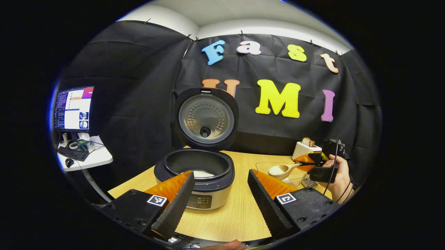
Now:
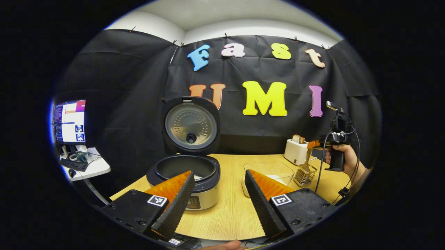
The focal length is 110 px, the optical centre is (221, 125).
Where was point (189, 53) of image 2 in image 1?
[204, 47]
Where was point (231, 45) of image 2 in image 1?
[247, 42]
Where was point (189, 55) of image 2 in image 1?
[203, 49]
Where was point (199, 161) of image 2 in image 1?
[212, 157]
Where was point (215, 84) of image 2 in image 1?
[229, 80]
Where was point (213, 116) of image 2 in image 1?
[232, 110]
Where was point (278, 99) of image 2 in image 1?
[292, 100]
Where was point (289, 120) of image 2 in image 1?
[300, 122]
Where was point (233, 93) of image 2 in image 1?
[247, 90]
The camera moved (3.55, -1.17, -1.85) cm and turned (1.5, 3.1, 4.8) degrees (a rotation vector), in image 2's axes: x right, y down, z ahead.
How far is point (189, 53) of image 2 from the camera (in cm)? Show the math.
Same point in image 1: (204, 47)
Lens distortion: too large to triangulate
Depth ≈ 84.3 cm
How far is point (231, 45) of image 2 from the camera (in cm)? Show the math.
Same point in image 1: (247, 42)
Lens distortion: too large to triangulate
Depth ≈ 74.1 cm
